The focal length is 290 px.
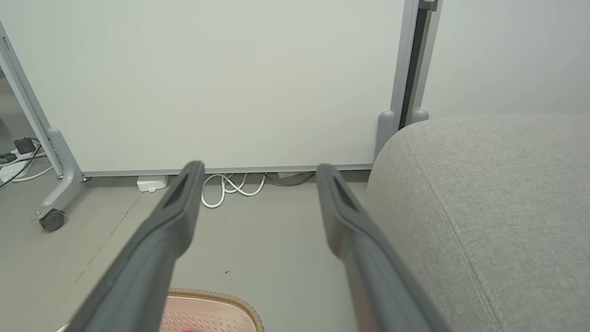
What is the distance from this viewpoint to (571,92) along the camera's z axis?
0.713 meters

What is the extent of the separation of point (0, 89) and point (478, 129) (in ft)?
10.082

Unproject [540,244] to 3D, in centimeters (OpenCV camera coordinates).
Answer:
(20.1, 6.5, 25.0)

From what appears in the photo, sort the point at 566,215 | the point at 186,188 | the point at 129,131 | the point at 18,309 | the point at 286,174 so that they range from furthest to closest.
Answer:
the point at 286,174, the point at 129,131, the point at 18,309, the point at 566,215, the point at 186,188

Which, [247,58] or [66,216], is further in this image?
[66,216]

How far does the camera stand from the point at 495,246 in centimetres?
26.1

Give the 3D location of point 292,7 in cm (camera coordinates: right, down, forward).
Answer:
(-0.7, -34.2, 60.0)

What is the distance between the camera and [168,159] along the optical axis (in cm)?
82.3

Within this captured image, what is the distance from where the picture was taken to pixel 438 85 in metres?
0.707

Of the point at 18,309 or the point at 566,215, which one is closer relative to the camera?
the point at 566,215

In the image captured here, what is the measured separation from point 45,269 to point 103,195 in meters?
0.279

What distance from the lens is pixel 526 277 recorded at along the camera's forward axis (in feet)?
0.767

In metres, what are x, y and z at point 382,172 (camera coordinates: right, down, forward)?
(0.135, 0.010, 0.464)

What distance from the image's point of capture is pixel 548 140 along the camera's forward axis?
0.369 m

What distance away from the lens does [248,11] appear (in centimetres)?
60.1

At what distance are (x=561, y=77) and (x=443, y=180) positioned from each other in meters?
0.607

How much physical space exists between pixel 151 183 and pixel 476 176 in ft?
2.823

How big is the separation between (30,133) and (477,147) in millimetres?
1863

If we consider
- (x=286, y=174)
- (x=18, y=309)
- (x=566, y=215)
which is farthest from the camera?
(x=286, y=174)

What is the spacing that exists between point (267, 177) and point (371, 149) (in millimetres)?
329

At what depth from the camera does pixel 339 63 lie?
0.672 meters

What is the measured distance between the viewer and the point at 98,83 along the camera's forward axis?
2.238ft

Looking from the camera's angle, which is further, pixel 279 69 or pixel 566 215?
pixel 279 69
